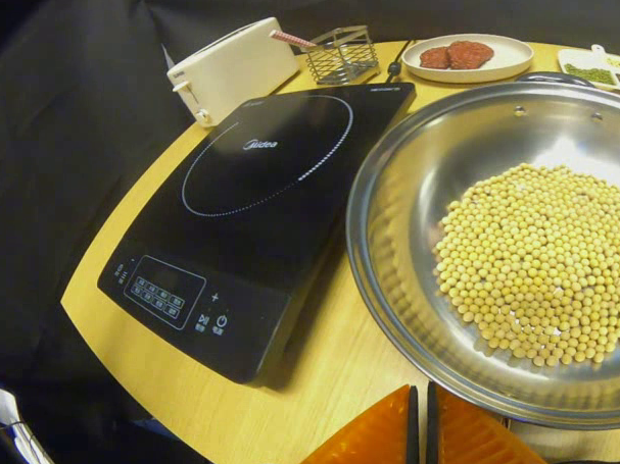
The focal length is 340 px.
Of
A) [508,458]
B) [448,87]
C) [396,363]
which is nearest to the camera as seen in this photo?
[508,458]

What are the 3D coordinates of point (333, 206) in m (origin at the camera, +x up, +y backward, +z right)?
(0.020, -0.229, 0.016)

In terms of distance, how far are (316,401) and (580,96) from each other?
32.3cm

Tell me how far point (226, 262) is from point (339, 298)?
0.088 meters

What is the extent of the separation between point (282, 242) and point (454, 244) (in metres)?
0.115

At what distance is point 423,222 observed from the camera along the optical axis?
20.7 centimetres

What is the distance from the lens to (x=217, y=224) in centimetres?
26.7

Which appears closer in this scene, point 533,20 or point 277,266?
point 277,266

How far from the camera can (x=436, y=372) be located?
108mm

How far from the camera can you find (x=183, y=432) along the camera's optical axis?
0.215 meters

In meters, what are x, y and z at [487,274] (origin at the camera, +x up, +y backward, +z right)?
(-0.029, -0.173, 0.105)

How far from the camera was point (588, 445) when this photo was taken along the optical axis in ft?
0.306

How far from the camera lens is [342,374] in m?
0.196

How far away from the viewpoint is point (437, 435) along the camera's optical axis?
0.275ft

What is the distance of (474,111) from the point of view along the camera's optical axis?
0.681 ft

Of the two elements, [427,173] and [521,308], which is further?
[427,173]

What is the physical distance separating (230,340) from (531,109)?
28.6 cm
